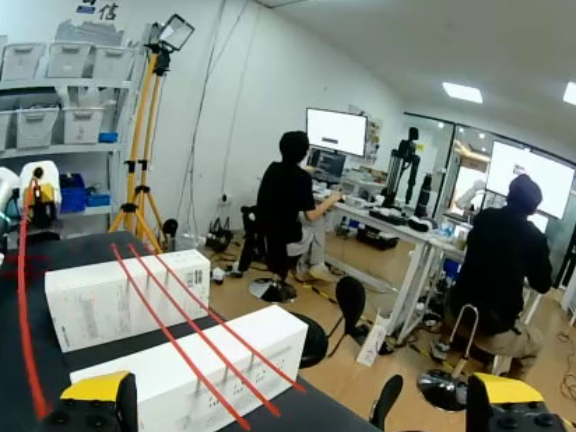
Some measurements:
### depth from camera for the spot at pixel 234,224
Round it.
~335 centimeters.

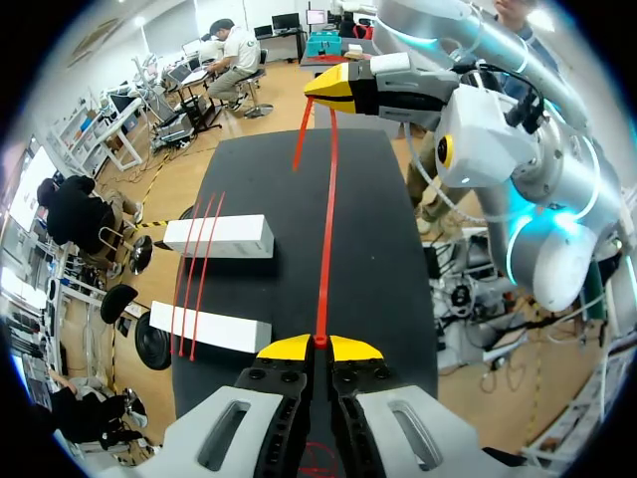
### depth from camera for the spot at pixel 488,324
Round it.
~80 centimeters.

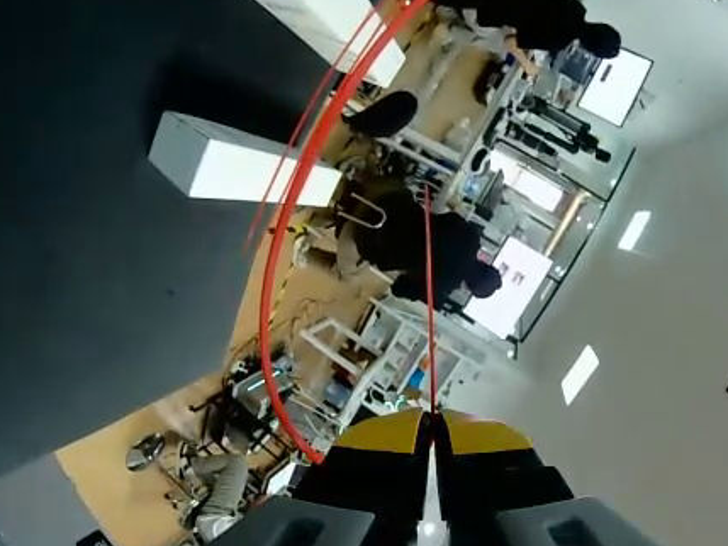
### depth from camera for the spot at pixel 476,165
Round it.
~187 centimeters.

